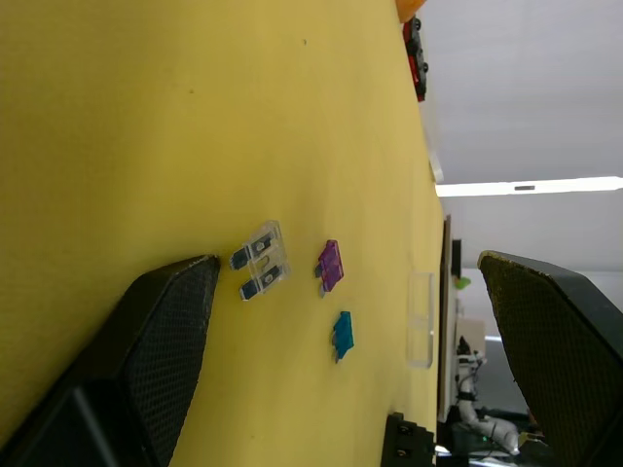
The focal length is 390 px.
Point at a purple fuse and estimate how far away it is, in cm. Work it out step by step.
Location: (329, 269)
Endpoints: (324, 248), (332, 289)
Apparent span = √((332 - 324)² + (289 - 248)²) = 42 px
Actual span ≈ 1.9 cm
Depth = focal length · actual span / apparent span = 390 · 1.9 / 42 = 17.6 cm
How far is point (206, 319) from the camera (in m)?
0.09
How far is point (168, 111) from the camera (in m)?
0.08
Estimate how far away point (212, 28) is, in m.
0.10
